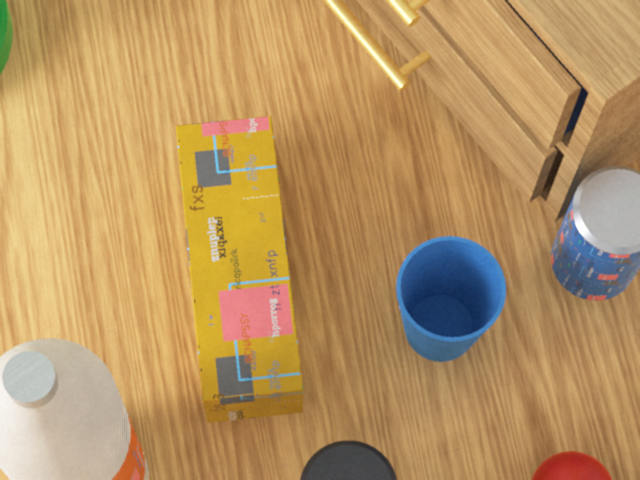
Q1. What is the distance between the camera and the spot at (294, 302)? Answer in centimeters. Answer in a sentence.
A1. I'd say 135 centimeters.

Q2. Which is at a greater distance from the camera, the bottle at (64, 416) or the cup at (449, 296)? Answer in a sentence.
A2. The cup is deeper.

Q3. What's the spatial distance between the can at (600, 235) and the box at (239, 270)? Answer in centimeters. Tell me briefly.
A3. Best guess: 26 centimeters.

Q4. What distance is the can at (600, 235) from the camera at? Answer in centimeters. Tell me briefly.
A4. Maybe 124 centimeters.

